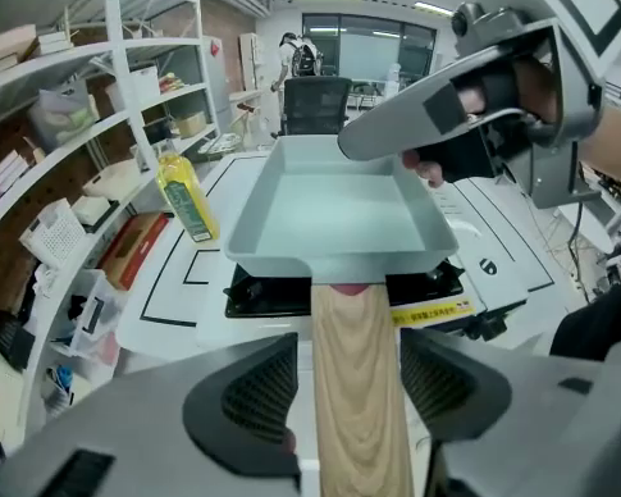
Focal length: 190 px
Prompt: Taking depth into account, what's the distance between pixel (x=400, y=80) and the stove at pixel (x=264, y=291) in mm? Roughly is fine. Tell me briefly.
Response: I'd say 6198 millimeters.

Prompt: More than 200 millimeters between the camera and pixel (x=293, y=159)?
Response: yes

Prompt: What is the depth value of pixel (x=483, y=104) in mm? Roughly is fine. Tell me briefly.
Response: I'd estimate 59 millimeters.

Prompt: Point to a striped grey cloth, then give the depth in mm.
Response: The camera can't see the striped grey cloth from here.

